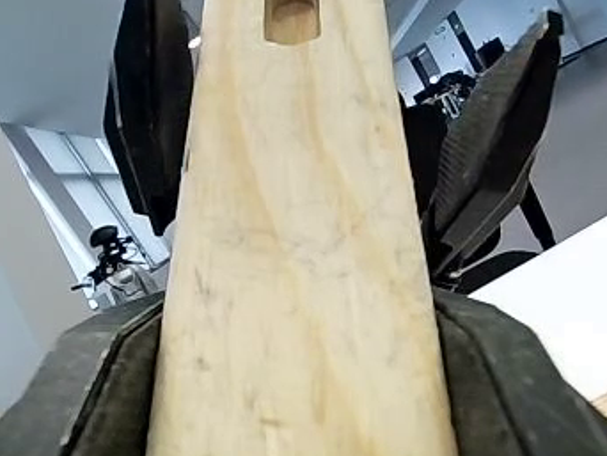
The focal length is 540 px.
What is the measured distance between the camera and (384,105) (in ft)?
0.31

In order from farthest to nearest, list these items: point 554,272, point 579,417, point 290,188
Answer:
point 554,272 > point 290,188 > point 579,417

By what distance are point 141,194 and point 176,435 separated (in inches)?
2.04

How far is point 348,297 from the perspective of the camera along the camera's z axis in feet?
0.24

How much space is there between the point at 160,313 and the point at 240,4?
6.2 cm

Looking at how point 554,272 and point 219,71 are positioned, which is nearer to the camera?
point 219,71

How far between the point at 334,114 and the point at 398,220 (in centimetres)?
2.3

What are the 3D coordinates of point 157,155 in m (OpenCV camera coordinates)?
(-0.027, -0.013, 0.101)

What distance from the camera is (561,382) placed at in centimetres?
6.0

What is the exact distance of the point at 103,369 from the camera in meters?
0.06

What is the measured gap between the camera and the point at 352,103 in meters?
0.09

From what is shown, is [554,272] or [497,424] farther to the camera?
[554,272]

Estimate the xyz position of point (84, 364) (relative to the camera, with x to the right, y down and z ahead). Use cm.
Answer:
(-2.6, 1.7, 6.4)

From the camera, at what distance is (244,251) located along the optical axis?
8.0 cm

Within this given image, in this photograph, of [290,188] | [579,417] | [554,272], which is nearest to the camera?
[579,417]

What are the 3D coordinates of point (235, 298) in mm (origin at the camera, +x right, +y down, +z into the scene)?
(-10, 10, 75)

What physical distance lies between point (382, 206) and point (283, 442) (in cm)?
3.8

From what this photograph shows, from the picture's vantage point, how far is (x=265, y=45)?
101 millimetres

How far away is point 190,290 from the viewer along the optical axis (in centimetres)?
7.7

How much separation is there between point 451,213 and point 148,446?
2.64 inches

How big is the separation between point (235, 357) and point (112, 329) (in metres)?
0.02

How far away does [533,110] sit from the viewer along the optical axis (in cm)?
9.4
